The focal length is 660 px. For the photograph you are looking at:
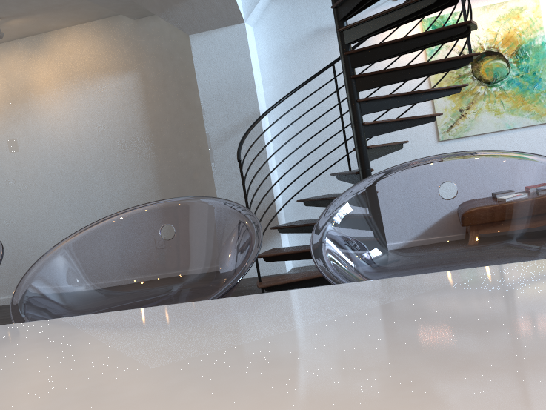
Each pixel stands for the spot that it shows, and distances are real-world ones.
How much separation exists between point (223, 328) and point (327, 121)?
6.04m

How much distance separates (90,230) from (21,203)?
6.63m

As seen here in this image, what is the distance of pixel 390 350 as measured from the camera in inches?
23.7

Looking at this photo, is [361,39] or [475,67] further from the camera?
[475,67]

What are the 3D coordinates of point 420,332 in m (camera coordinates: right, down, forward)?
(0.14, 0.12, 0.64)

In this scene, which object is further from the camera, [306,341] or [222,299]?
[222,299]

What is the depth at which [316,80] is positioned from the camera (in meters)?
6.73

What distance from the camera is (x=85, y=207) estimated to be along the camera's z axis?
7484mm

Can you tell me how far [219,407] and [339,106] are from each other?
5769mm

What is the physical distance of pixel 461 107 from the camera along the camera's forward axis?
6.40 meters

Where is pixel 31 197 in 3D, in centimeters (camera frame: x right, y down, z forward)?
(-280, -9, 764)

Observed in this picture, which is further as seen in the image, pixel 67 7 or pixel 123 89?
pixel 123 89

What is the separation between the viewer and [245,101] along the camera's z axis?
6.62 meters

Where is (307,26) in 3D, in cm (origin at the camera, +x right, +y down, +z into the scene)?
(35, -182, 670)

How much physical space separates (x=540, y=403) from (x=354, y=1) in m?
4.67

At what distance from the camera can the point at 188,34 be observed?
263 inches

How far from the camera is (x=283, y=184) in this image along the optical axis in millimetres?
6906

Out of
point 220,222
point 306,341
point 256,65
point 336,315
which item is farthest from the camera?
point 256,65

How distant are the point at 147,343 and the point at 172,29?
664cm

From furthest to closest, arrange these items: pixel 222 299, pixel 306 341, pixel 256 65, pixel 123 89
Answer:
pixel 123 89 → pixel 256 65 → pixel 222 299 → pixel 306 341

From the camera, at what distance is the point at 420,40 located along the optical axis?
15.9ft

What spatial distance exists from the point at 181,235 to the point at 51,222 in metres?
6.49

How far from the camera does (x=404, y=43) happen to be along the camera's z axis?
4.91 meters
